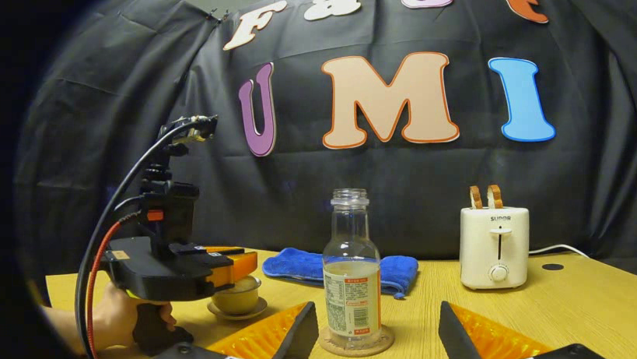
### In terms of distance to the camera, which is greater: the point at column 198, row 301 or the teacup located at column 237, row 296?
The point at column 198, row 301.

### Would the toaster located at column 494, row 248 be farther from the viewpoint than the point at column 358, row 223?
Yep.

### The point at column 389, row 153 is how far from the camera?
68.3 centimeters.

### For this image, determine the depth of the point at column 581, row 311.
15.6 centimeters.

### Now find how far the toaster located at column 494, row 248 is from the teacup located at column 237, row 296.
44.2 centimeters.

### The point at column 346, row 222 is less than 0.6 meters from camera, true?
Yep.

